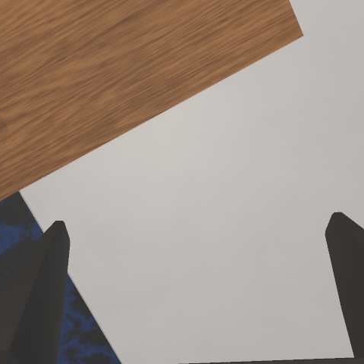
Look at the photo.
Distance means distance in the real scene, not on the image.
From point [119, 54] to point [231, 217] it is 146 millimeters.
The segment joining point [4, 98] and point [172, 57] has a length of 120 millimeters.
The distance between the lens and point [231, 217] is 303 millimeters.
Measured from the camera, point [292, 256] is 315 millimeters away.
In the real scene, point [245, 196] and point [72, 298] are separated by 900 millimeters, point to point.
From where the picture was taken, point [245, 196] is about 299 millimeters away.
